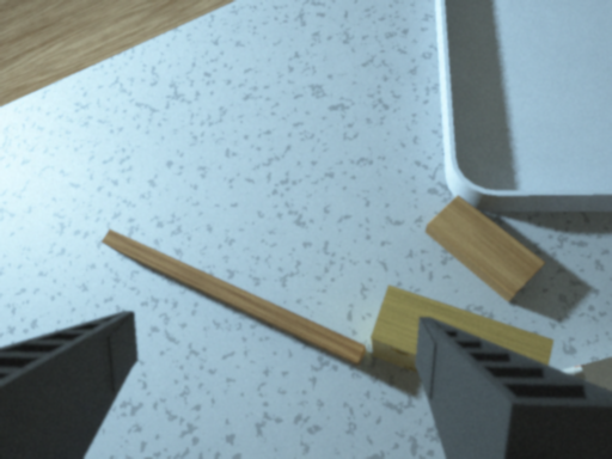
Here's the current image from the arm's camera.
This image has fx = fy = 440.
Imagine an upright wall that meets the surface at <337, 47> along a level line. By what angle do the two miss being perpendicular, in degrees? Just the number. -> 0
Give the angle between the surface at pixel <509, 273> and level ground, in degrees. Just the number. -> 0
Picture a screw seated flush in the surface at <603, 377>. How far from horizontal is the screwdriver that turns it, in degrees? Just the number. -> 61
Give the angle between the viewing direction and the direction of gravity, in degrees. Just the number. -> 25
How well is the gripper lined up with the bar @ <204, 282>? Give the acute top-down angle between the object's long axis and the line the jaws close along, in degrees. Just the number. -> 25
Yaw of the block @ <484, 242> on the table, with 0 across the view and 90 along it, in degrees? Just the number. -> 48
